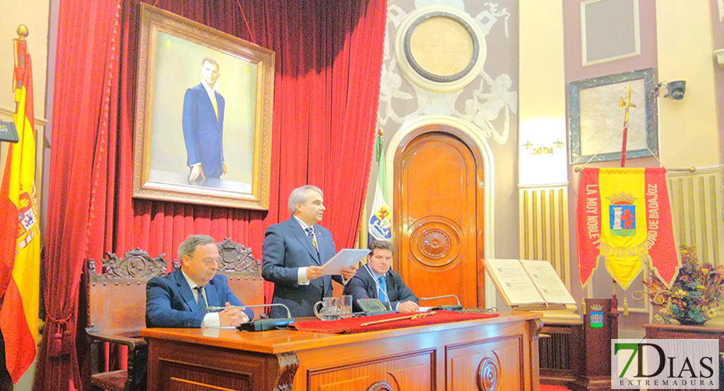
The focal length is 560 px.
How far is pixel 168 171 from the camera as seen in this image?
4059 millimetres

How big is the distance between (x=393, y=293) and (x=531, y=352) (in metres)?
1.00

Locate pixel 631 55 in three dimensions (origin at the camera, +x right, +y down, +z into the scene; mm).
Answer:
(2965, -1538, 6168)

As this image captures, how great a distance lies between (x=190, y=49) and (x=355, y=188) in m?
1.72

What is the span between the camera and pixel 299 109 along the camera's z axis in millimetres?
5082

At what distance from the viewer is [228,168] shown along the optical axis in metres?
4.48

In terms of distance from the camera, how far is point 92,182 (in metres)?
3.43

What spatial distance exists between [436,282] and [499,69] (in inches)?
104

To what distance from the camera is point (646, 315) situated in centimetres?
574

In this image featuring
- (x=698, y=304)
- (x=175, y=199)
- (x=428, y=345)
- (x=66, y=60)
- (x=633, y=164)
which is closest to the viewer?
(x=428, y=345)

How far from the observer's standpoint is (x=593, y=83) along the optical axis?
6301 mm

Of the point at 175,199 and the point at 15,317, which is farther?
the point at 175,199

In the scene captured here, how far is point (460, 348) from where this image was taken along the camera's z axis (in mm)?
2865

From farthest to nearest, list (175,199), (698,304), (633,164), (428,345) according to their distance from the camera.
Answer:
(633,164) > (698,304) > (175,199) > (428,345)

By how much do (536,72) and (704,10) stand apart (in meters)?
1.76

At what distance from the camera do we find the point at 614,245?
541 cm

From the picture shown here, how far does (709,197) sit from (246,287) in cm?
458

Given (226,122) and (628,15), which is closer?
(226,122)

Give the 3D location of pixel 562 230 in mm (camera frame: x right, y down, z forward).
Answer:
(2220, 386, 6211)

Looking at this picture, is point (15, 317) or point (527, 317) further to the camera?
point (527, 317)

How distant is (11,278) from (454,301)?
465 centimetres

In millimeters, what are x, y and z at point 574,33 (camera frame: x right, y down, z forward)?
(2464, -1881, 6512)

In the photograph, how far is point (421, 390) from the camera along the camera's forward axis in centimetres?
258
